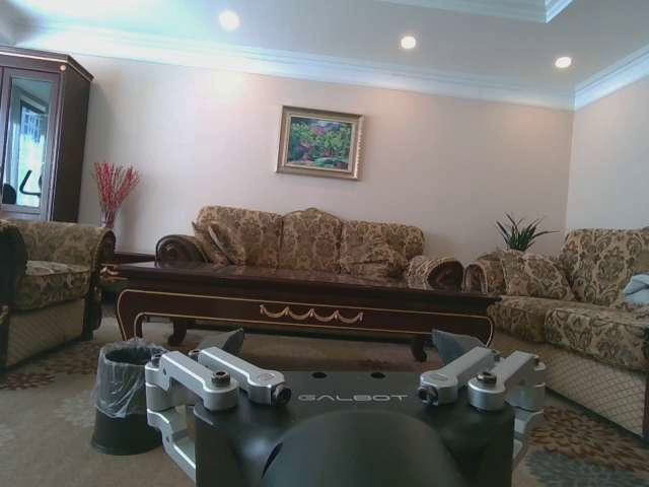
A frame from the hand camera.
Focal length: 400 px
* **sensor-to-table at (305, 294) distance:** 1.72 m.
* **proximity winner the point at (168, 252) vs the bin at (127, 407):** The bin at (127, 407).
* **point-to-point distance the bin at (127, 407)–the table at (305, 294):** 0.81 m.
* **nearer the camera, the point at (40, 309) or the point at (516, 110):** The point at (40, 309).
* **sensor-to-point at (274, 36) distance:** 3.50 m.
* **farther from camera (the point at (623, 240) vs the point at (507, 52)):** The point at (507, 52).
